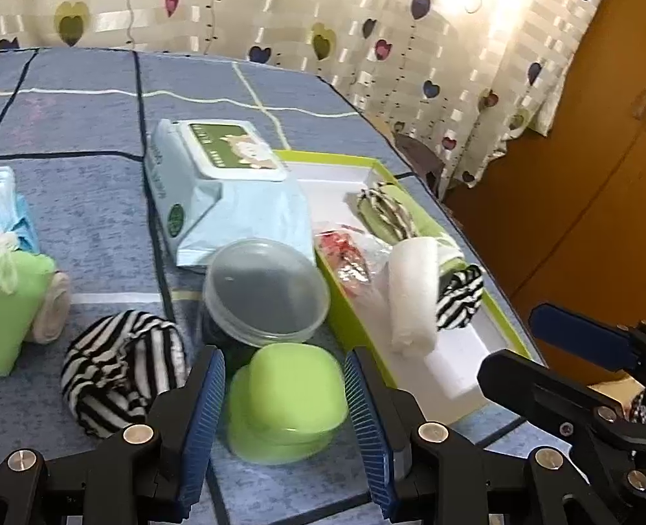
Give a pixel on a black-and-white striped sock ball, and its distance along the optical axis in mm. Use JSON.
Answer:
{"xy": [122, 373], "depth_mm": 178}

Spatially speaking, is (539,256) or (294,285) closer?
(294,285)

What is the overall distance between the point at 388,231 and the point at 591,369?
34.80 inches

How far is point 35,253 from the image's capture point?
0.569 ft

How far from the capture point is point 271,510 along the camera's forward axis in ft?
0.60

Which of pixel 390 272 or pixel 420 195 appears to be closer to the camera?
pixel 390 272

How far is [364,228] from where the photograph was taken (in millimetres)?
392

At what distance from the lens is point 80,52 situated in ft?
1.46

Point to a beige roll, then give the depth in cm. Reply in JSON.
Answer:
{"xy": [54, 301], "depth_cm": 17.6}

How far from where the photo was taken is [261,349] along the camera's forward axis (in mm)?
186

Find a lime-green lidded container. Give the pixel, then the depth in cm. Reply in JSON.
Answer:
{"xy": [287, 402], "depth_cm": 17.2}

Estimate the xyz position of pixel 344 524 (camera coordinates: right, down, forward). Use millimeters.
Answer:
(16, 148, 190)

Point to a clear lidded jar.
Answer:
[265,292]

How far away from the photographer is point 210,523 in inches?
6.50

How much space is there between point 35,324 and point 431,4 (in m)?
0.97

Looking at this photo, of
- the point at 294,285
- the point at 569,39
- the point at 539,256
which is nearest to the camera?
the point at 294,285

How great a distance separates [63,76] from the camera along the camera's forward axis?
39.0cm

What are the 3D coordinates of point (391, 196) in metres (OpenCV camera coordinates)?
(0.069, -0.065, 0.387)

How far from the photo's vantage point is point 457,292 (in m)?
0.31

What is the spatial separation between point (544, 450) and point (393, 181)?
0.38 meters

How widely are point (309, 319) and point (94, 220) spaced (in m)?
0.18
